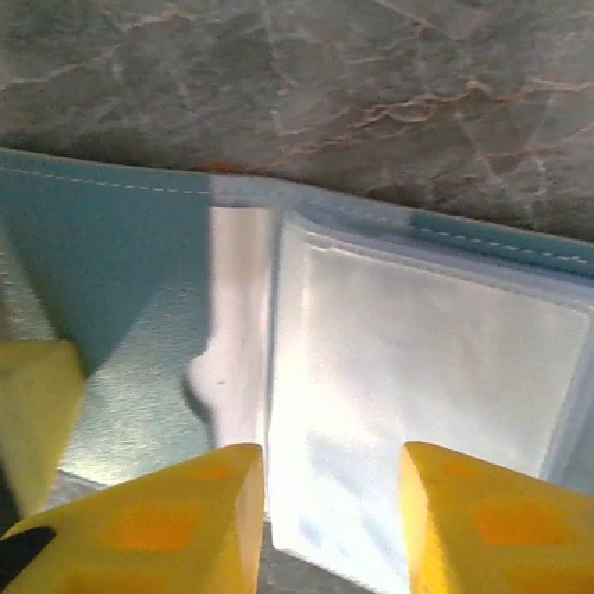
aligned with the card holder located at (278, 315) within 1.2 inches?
yes
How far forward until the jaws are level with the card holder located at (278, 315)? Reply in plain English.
Still 1.6 inches.
